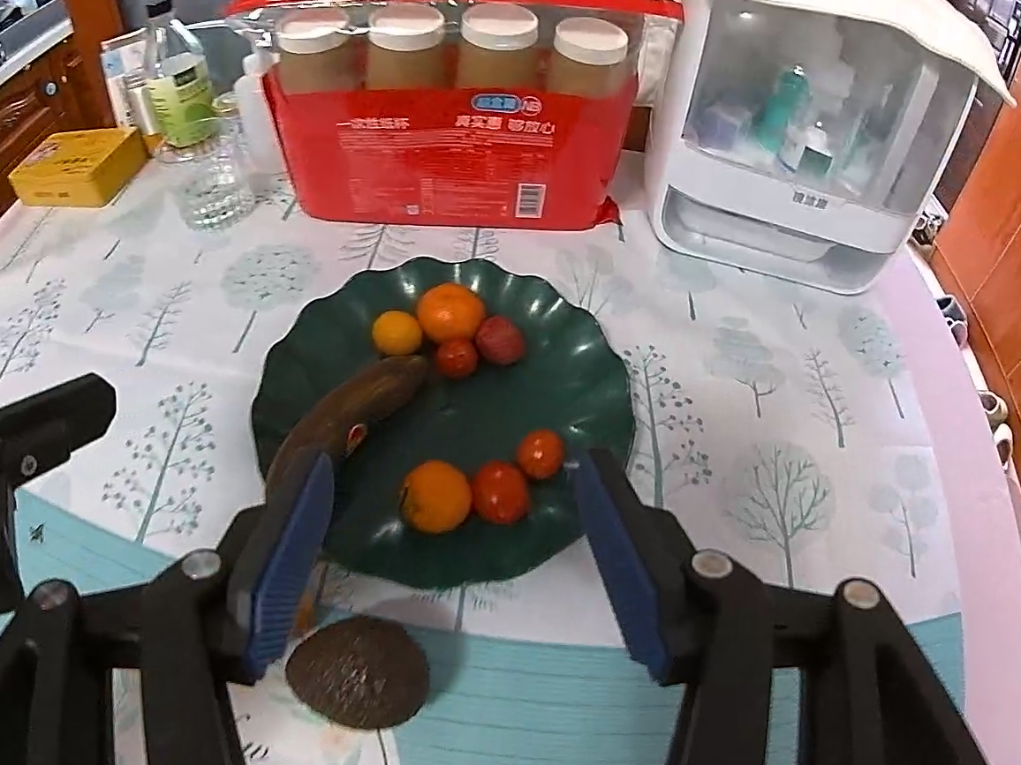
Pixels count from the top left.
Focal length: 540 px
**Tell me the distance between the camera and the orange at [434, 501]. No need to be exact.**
Around 11 inches.

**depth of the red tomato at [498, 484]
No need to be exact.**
The depth is 11 inches.

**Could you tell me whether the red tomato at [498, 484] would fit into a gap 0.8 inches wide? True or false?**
False.

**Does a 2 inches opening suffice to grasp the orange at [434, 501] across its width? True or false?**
True.

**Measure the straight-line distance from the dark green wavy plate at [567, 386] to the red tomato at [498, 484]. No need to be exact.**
I'd say 4 inches.

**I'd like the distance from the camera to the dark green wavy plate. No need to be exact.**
Its depth is about 14 inches.

